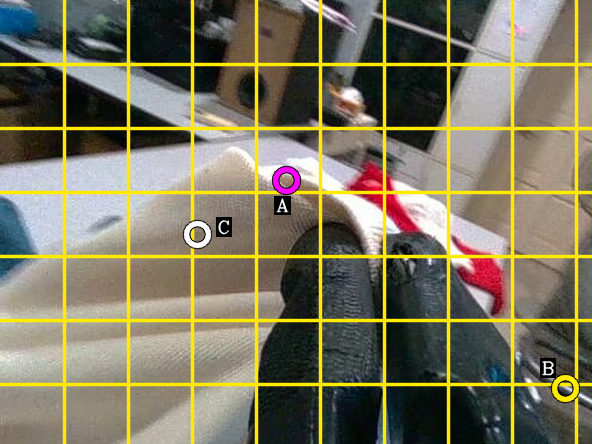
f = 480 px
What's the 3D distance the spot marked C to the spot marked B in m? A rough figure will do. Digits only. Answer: 1.34
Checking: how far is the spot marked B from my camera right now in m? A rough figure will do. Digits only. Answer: 1.18
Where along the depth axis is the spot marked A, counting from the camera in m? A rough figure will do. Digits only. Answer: 0.10
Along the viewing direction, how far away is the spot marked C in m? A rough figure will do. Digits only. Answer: 0.11
